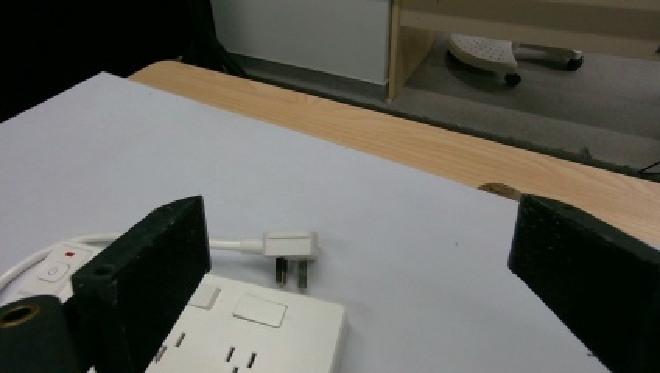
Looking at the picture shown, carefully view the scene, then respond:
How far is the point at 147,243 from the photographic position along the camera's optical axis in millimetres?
67

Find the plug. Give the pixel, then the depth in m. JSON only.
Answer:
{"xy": [288, 246], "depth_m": 0.218}

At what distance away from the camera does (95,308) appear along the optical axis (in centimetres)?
5.7

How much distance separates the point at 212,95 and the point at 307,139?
196mm

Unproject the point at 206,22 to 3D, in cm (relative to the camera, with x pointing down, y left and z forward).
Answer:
(-60.8, 45.6, 124.7)

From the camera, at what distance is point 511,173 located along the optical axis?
324 mm

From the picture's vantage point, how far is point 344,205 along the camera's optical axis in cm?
28.3

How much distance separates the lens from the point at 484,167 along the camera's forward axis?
334mm

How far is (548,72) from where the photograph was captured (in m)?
1.595

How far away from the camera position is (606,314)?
69 millimetres

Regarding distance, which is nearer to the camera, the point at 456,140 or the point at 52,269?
the point at 52,269

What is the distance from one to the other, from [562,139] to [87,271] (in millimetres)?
1516

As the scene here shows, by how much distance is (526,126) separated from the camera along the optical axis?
4.317ft

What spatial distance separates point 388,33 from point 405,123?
3.533 ft

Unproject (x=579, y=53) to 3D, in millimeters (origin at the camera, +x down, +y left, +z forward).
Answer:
(-620, -1169, 1567)

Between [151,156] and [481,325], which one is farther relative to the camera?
[151,156]

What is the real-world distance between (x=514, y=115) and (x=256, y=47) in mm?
1212
